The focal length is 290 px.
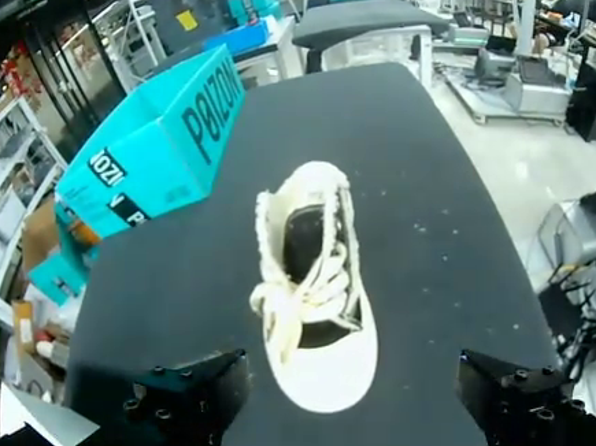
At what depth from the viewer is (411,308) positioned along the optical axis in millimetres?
249

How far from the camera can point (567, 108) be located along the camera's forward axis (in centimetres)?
129.5

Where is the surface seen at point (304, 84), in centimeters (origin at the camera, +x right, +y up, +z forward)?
(0.4, 33.8, 64.9)

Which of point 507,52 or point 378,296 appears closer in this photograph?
point 378,296

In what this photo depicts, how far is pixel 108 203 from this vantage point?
17.02 inches

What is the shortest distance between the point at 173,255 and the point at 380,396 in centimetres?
33.1

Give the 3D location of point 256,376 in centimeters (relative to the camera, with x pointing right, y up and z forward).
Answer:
(-4.5, -14.7, 25.2)

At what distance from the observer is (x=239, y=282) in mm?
330

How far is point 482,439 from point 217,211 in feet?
1.411

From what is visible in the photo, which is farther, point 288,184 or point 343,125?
point 343,125

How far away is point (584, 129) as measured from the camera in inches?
47.43

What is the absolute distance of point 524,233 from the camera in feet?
3.214

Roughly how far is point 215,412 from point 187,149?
1.297ft

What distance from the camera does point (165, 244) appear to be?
1.372 feet

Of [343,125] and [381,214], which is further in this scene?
[343,125]

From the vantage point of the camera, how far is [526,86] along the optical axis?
1.257 meters

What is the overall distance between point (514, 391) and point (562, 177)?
5.790ft

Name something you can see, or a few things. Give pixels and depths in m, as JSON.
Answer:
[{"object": "shoe", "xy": [317, 290], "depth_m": 0.203}]
